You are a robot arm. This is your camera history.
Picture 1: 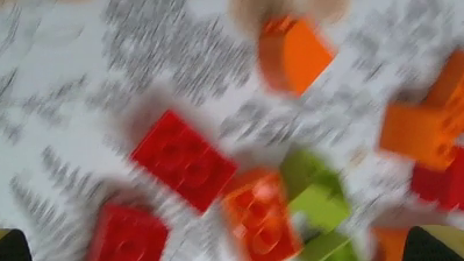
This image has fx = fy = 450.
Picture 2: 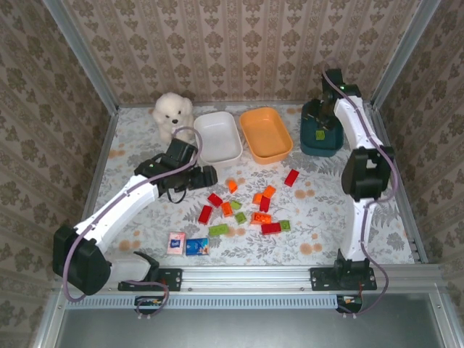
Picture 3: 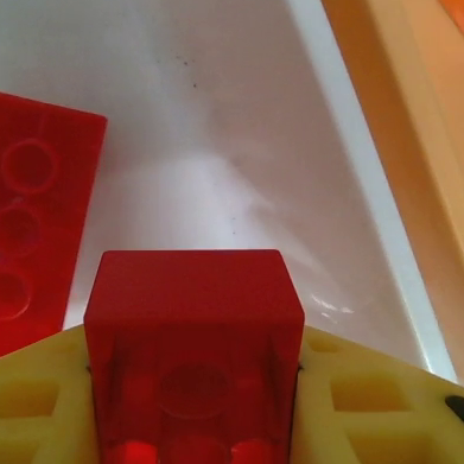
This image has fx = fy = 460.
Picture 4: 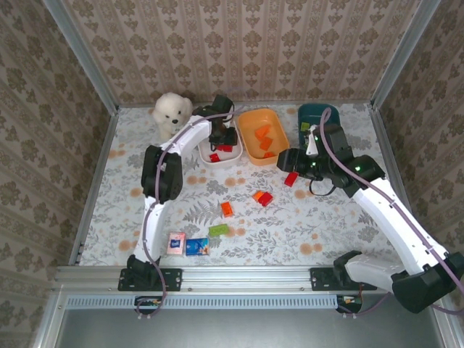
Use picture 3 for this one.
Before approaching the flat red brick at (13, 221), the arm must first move 4.2 centimetres left and 1.6 centimetres up.
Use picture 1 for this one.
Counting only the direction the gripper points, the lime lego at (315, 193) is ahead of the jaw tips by 11.4 centimetres.
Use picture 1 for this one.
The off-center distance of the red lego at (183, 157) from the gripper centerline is 1.4 centimetres left.
